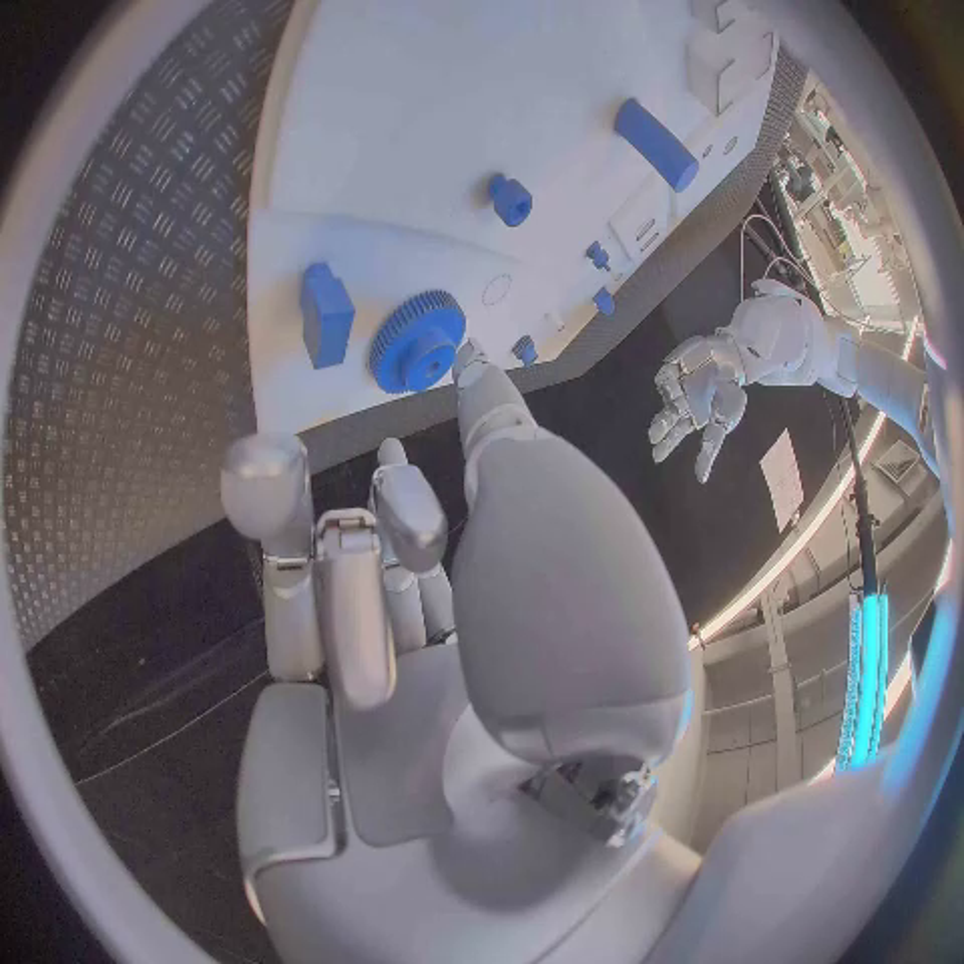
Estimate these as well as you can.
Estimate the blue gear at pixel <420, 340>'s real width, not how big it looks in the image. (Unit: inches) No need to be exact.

2

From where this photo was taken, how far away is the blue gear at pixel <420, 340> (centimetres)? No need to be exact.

13

